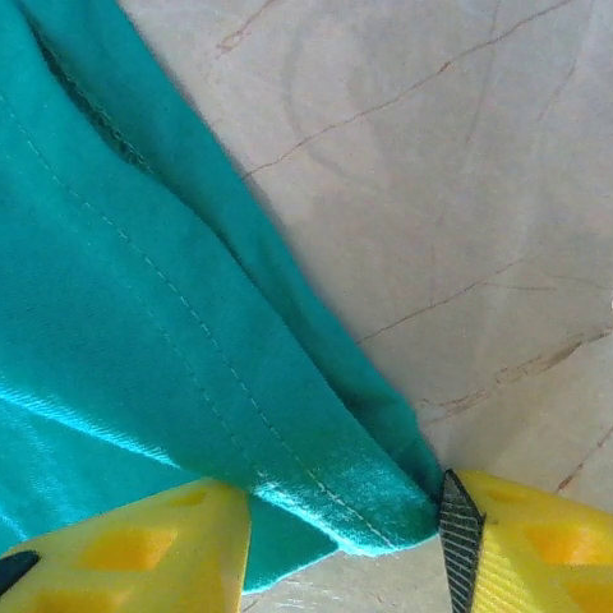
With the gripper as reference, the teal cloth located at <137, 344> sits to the left.
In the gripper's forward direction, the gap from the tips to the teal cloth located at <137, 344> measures 6 millimeters.
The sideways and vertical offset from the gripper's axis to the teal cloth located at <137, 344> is 36 millimeters to the left and 29 millimeters up.
